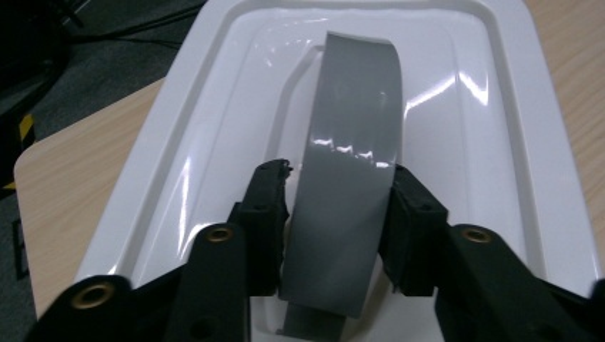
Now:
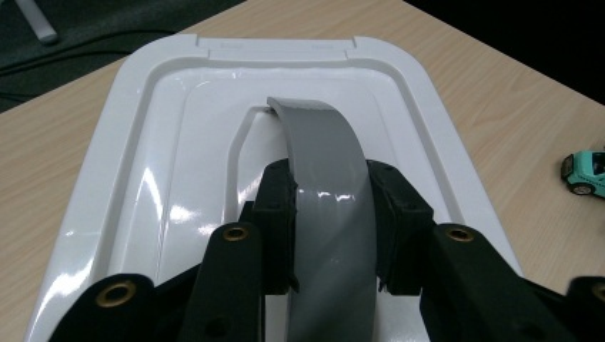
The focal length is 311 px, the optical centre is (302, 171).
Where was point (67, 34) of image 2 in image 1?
out of view
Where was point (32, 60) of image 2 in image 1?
[182, 12]
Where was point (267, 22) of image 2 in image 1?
out of view
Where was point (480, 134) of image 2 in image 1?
out of view
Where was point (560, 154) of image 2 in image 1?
out of view
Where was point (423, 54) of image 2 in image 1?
out of view
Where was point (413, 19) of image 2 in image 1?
out of view
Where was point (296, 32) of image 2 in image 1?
out of view
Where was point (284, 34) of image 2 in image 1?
out of view
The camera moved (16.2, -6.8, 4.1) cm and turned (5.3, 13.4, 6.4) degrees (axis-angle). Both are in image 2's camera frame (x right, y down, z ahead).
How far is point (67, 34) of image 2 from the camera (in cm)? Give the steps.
Same point in image 1: out of view, so can't triangulate
Depth ≈ 135.2 cm
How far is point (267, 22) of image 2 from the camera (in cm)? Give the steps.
Same point in image 1: out of view, so can't triangulate
Depth ≈ 41.5 cm
